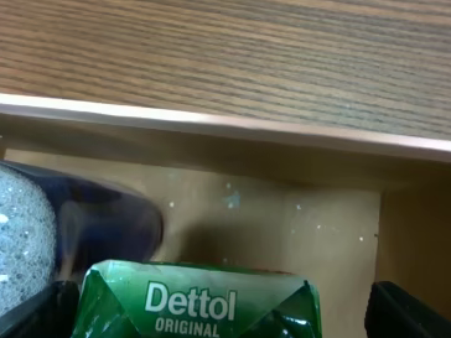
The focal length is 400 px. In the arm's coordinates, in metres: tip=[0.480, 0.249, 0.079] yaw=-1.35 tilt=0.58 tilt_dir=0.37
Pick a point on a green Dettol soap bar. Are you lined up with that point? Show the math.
Green Dettol soap bar: pixel (180, 322)
Where the gripper would land: (216, 306)
Error right in the image ≈ -0.005 m
Error up in the image ≈ 0.000 m
Image right, in the arm's axes = (cos(yaw), sin(yaw)) = (cos(-1.35), sin(-1.35)) = (0.219, -0.976)
Image up, in the arm's axes = (-sin(yaw), cos(yaw)) = (0.976, 0.219)
Move = error right × image right + error up × image up = -0.005 × (0.219, -0.976) + 0.000 × (0.976, 0.219) = (-0.001, 0.005) m
New position = tip + move = (0.480, 0.249) + (-0.001, 0.005) = (0.479, 0.254) m
Length of the move = √((-0.001)² + 0.005²) = 0.005 m
Lined up (within 0.02 m)? 0.005 < 0.02, so yes
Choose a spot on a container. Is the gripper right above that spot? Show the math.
Container: pixel (348, 208)
Where the gripper would land: (216, 306)
Error right in the image ≈ 0.051 m
Error up in the image ≈ 0.025 m
Image right, in the arm's axes = (cos(yaw), sin(yaw)) = (cos(-1.35), sin(-1.35)) = (0.219, -0.976)
Image up, in the arm's axes = (-sin(yaw), cos(yaw)) = (0.976, 0.219)
Move = error right × image right + error up × image up = 0.051 × (0.219, -0.976) + 0.025 × (0.976, 0.219) = (0.036, -0.044) m
New position = tip + move = (0.480, 0.249) + (0.036, -0.044) = (0.516, 0.205) m
Length of the move = √(0.036² + (-0.044)²) = 0.057 m
Lined up (within 0.02 m)? 0.057 ≥ 0.02, so no
